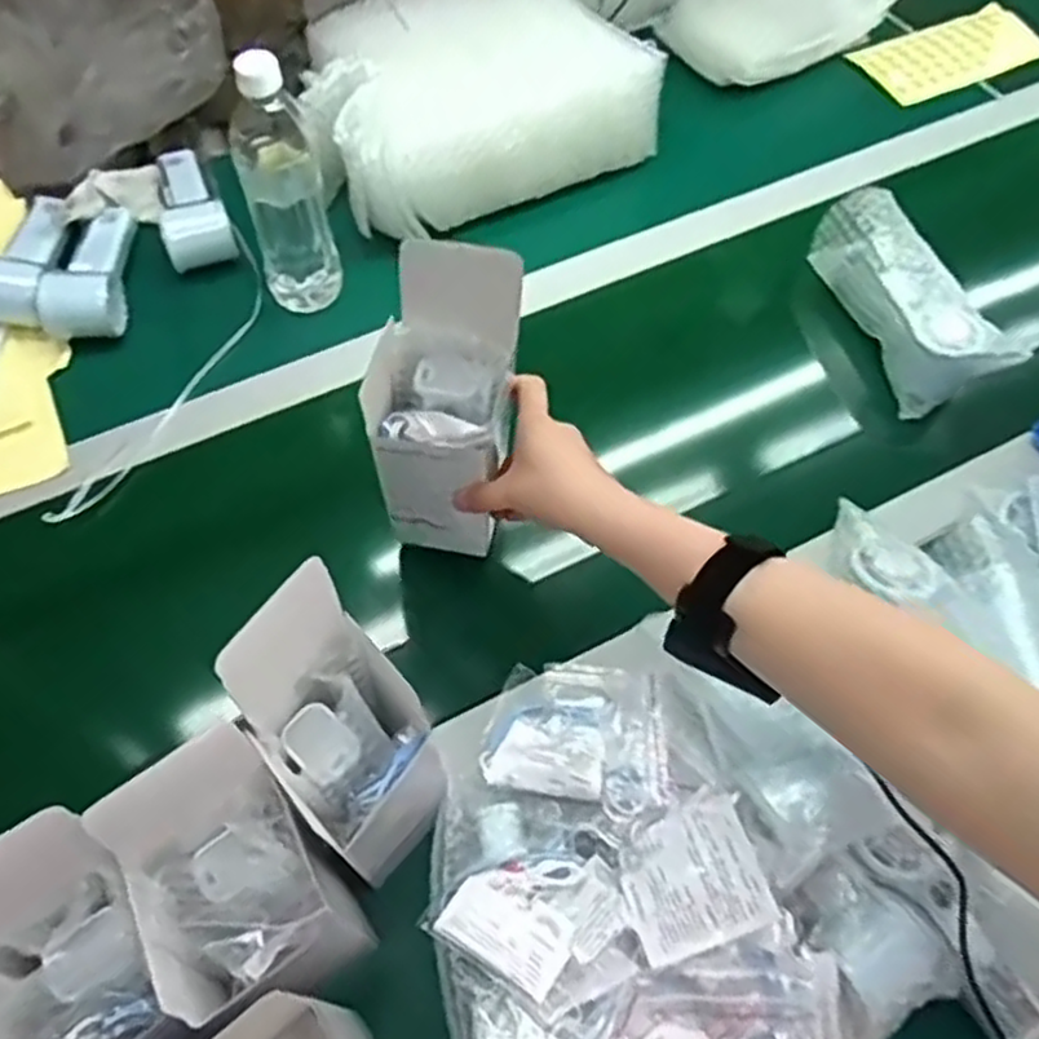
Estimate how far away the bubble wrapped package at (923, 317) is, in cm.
76.2
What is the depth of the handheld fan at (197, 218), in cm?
82.2
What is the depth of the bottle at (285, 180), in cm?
71.9
